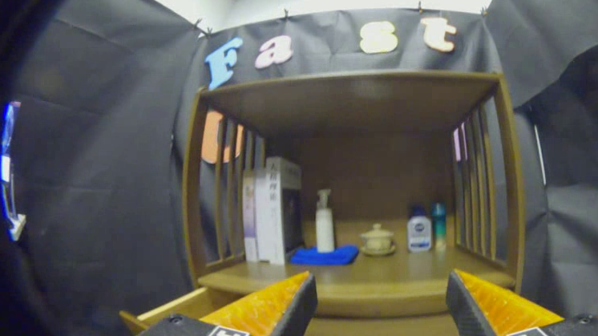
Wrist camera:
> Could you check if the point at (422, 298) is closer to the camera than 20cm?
No
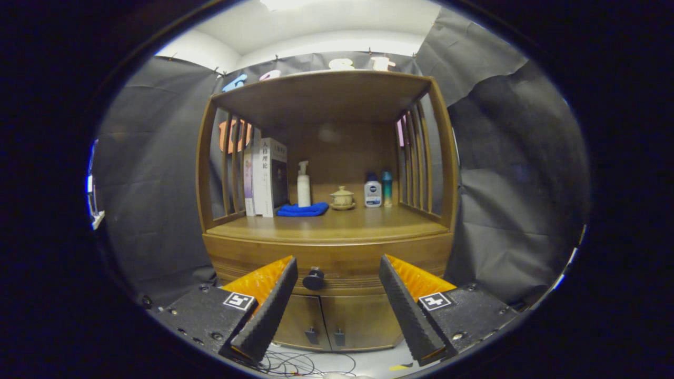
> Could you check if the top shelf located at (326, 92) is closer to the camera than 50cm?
Yes
